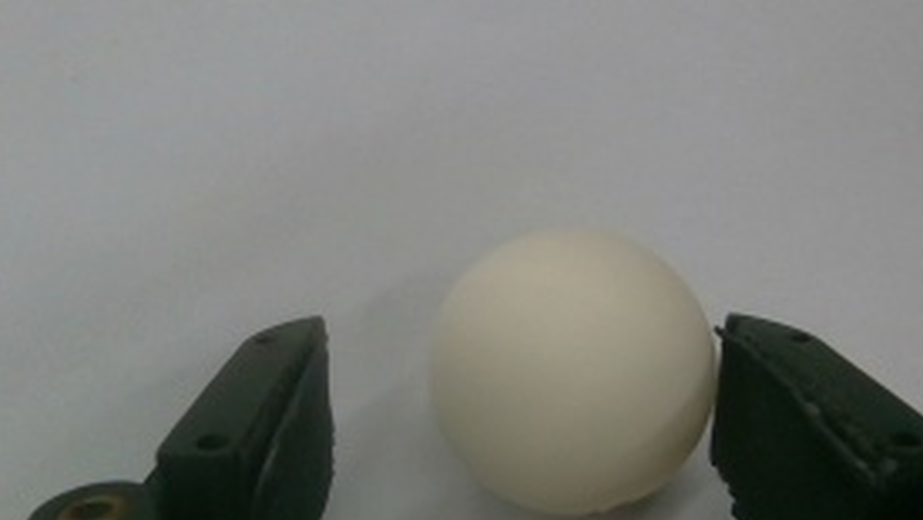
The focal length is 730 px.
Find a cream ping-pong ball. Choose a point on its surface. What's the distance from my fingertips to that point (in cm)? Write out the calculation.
Where the fingertips would meet: at (515, 374), depth ≈ 11.4 cm
Cream ping-pong ball: at (575, 347), depth ≈ 8.9 cm
Ahead = object depth − fingertip depth = 8.9 − 11.4 = -2.5 cm
Right of the fingertips ≈ 0.5 cm
Down from the fingertips ≈ -0.5 cm
Distance = √(ahead² + right² + down²) = √((-2.5)² + 0.5² + (-0.5)²) = 2.6 cm
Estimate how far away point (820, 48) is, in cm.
18.2
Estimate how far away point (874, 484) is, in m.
0.064
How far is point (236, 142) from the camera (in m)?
0.151
